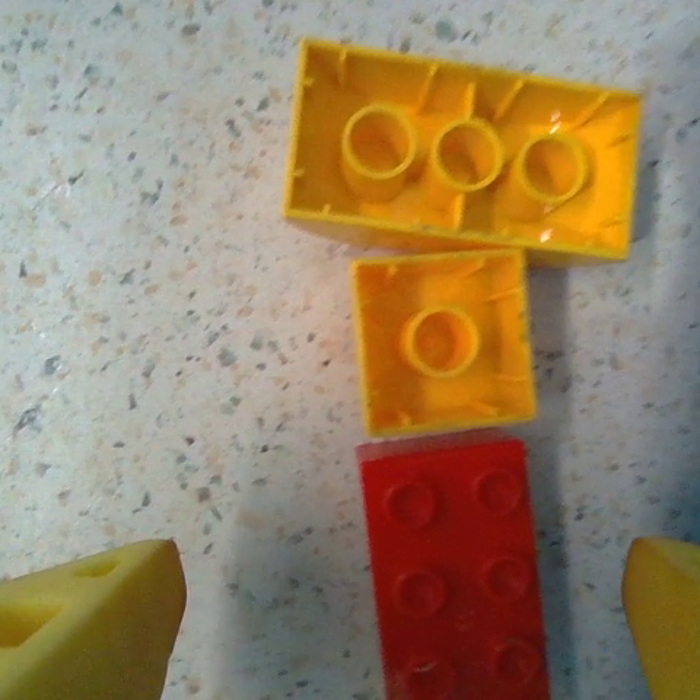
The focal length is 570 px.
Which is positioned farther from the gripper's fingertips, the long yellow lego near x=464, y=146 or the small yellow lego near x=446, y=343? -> the long yellow lego
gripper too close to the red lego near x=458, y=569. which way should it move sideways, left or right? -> left
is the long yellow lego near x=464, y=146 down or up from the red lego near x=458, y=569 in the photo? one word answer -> up
